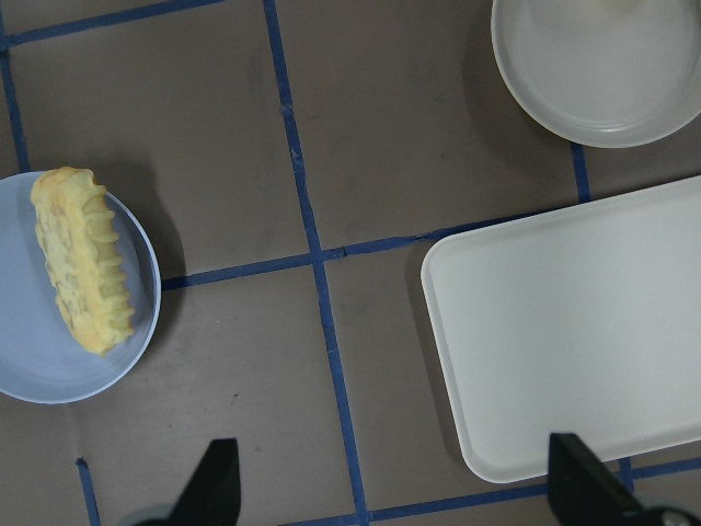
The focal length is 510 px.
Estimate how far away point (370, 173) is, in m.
0.445
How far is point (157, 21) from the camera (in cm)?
44.5
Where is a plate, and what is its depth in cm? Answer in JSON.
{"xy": [45, 366], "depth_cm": 46.1}
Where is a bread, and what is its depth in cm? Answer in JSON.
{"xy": [77, 235], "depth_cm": 39.3}
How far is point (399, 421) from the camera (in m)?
0.455
